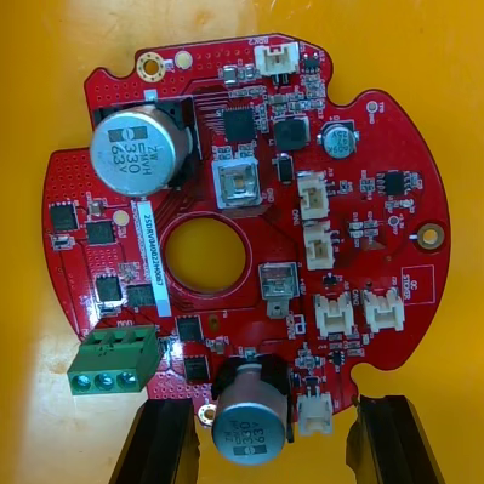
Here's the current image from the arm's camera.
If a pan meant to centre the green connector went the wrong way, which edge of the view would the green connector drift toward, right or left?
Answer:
Left
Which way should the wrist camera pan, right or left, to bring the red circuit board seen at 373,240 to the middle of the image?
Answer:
Right
